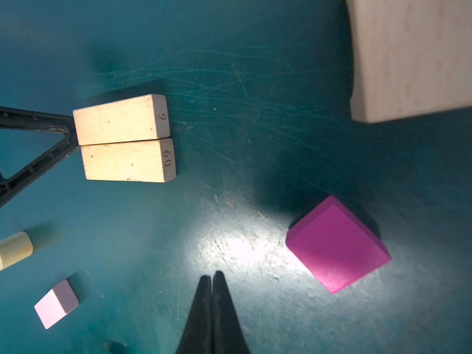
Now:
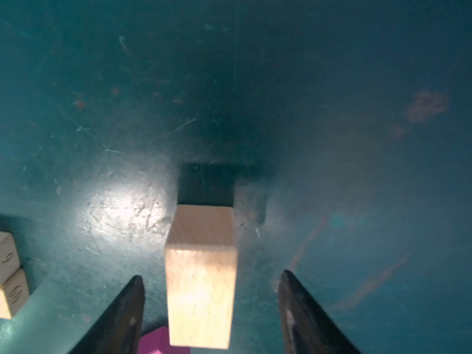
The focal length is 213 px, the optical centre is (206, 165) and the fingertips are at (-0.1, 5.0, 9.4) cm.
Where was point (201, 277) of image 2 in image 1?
out of view
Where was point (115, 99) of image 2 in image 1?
out of view
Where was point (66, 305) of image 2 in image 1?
[210, 181]
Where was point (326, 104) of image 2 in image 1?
out of view
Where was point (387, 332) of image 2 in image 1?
out of view
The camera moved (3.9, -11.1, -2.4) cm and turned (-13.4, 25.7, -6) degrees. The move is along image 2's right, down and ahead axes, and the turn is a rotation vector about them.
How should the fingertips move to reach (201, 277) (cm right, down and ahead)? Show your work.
Same point in image 1: out of view, so can't triangulate
Depth by eye ≈ 8.9 cm
Right of the camera ≈ -0.2 cm
Down from the camera ≈ 4.4 cm
From the fingertips = (right, down, depth) - fingertips = (-0.2, 4.4, 8.9) - (-0.1, 5.0, 9.4) = (-0.1, -0.6, -0.5) cm
Would closing now pinch that exact spot? yes
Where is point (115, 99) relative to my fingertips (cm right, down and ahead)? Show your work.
Same point in image 1: out of view, so can't triangulate
Depth by eye ≈ 9.1 cm
Right of the camera = (x - centre x) * depth / focal length = (115 - 206) * 9.1 / 213 = -3.9 cm
Down from the camera = (y - centre y) * depth / focal length = (99 - 165) * 9.1 / 213 = -2.8 cm
From the fingertips = (right, down, depth) - fingertips = (-3.9, -2.8, 9.1) - (-0.1, 5.0, 9.4) = (-3.8, -7.8, -0.3) cm
Would closing now pinch that exact spot? no
